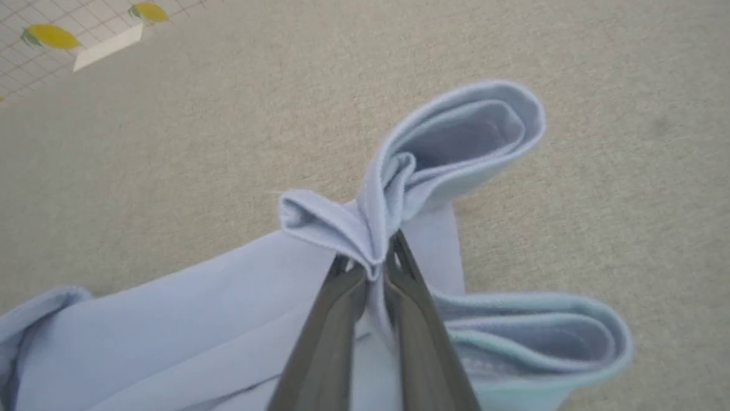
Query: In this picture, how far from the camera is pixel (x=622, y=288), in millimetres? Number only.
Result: 151
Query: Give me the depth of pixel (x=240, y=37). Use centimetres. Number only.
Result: 27.1
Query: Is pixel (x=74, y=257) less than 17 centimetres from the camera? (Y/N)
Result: N
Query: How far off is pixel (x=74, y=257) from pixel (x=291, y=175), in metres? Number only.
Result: 0.178
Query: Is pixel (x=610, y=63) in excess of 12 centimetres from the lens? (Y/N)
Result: Y
